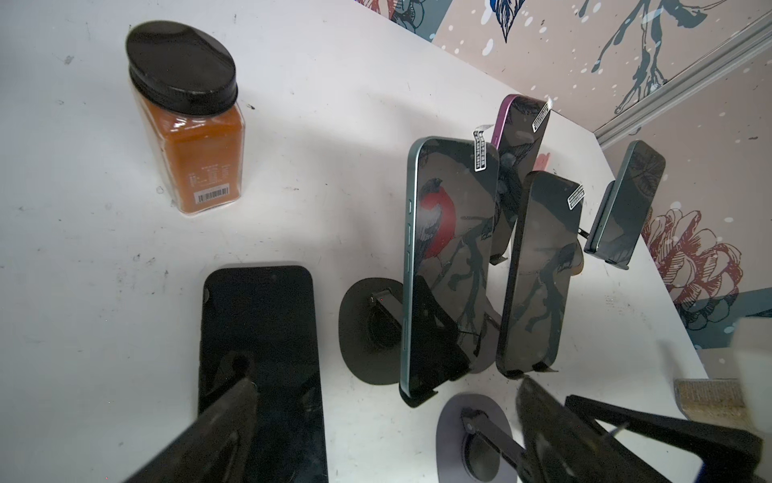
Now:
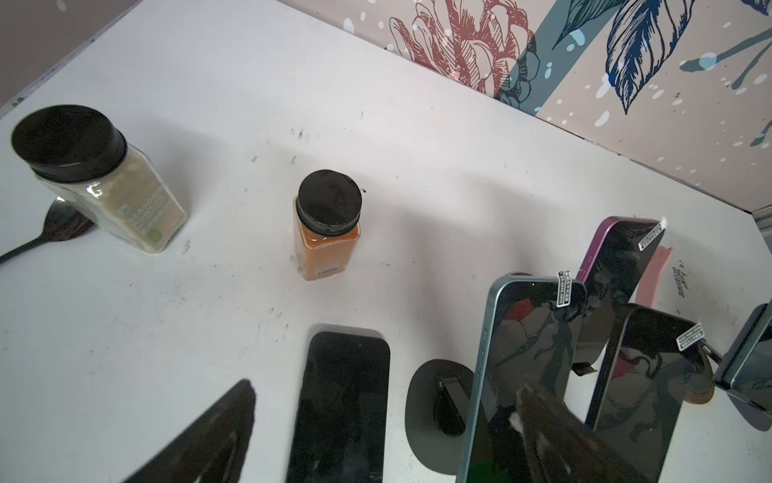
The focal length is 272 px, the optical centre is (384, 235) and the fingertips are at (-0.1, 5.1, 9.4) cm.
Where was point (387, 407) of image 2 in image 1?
[317, 336]
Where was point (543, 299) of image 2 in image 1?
[461, 160]
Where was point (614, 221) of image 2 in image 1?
[512, 97]
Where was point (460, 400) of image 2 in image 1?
[395, 307]
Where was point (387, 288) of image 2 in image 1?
[298, 214]
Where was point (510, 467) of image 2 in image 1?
[448, 346]
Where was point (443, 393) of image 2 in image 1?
[376, 307]
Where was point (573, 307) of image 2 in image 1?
[488, 175]
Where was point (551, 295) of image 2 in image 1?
[468, 158]
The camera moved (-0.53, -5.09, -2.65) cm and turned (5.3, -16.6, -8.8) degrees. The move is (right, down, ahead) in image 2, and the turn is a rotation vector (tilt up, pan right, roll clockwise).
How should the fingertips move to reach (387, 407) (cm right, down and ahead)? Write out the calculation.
In image 1: (317, 336)
Lens distortion: small, but non-square pixels can throw off triangulation
Estimated depth ≈ 23.4 cm
Right of the camera ≈ 0.3 cm
Down from the camera ≈ 13.8 cm
Offset = (right, down, depth) - fingertips = (0.3, 13.8, 23.4) - (-0.1, 5.1, 9.4) = (0.4, 8.7, 14.0) cm
Is that point where the fingertips would close? no
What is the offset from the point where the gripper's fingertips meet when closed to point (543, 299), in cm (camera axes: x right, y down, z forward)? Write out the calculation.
In image 1: (461, 160)
Lens distortion: small, but non-square pixels can throw off triangulation
Estimated depth ≈ 16.3 cm
Right of the camera ≈ 9.6 cm
Down from the camera ≈ 3.6 cm
Offset = (right, down, depth) - fingertips = (9.6, 3.6, 16.3) - (-0.1, 5.1, 9.4) = (9.7, -1.5, 6.9) cm
Is that point where the fingertips would close? no
